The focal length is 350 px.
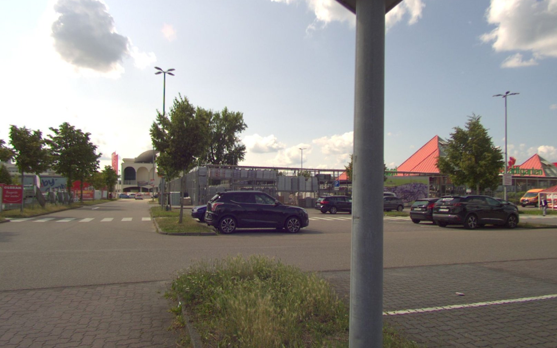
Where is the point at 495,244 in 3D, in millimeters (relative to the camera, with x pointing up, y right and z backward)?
(-2168, 6849, -11398)

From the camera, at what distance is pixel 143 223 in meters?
16.7

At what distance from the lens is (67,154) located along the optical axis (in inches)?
1202

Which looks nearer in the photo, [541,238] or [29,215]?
[541,238]

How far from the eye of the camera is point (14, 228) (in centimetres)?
1305

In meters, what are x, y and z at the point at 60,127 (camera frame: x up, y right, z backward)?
(4.34, -20.79, -31.53)

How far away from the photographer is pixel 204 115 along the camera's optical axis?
15706 mm

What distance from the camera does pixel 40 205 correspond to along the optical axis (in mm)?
23481

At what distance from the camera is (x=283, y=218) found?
1335cm

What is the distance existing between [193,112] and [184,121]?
24.2 inches

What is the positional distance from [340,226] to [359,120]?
1586cm

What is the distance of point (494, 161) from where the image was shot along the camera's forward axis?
65.6ft

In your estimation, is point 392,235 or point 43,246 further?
point 392,235

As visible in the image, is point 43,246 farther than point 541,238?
No

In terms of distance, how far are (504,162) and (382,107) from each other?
22.4m

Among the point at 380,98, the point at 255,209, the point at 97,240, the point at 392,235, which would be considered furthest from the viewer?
the point at 392,235

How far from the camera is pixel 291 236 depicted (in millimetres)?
12427

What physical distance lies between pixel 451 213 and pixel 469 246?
6595mm

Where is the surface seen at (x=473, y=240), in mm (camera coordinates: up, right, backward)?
(-2186, 6476, -12000)

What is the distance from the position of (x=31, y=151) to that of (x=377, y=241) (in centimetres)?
2021

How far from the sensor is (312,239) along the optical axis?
11.7 m

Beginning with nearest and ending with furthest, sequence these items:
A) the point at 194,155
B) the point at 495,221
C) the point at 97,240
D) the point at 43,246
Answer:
the point at 43,246
the point at 97,240
the point at 194,155
the point at 495,221

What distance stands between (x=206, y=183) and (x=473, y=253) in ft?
120
